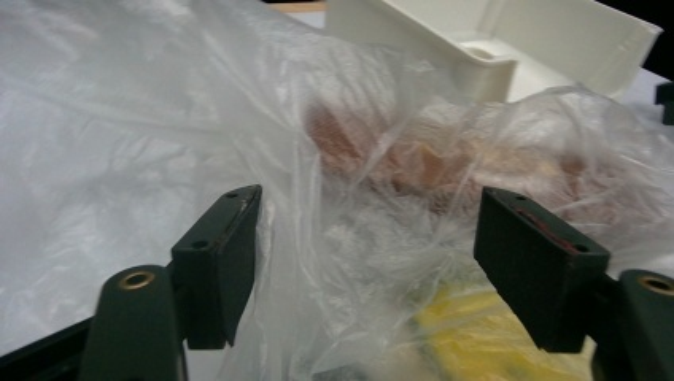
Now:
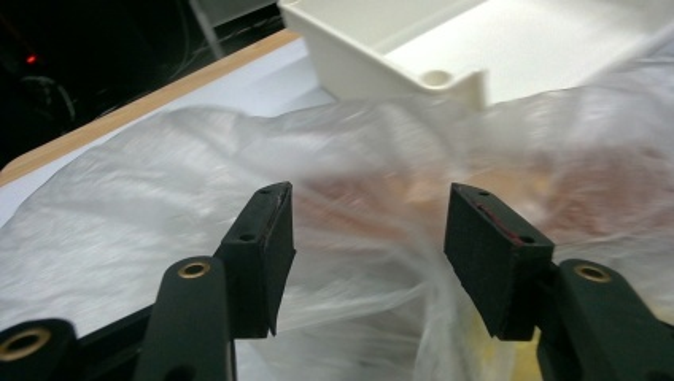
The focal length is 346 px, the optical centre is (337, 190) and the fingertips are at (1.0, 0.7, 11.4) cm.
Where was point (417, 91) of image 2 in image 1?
[464, 60]
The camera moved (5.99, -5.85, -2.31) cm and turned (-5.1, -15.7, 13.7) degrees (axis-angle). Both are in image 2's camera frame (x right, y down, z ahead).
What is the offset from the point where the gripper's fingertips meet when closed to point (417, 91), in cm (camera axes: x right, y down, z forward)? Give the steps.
Match in image 1: (464, 60)
Lens distortion: small
With the camera's turn undone = (464, 60) rotated by (5.1, 15.7, -13.7) degrees = (547, -43)
Disparity in y = -43 − 91 = -134 px
Pixels from centre = -43 − 190 = -233 px
Depth = (focal length × move down − pixels from centre × move ahead) ÷ disparity = (346 × (-5.85) − (-233) × (-2.31)) ÷ (-134) = (-2024.1 − 538.23) ÷ (-134) = -2562.33 ÷ (-134) = 19.1 cm
Right of the camera = (x − centre x) × depth ÷ focal length = (417 − 337) × 19.1 ÷ 346 = 4.4 cm
Down from the camera = (y − centre y) × depth ÷ focal length = (91 − 190) × 19.1 ÷ 346 = -5.5 cm
Offset = (right, down, depth) − fingertips = (4.4, -5.5, 19.1) − (1.0, 0.7, 11.4) = (3.4, -6.2, 7.7) cm
Between the fingers? no
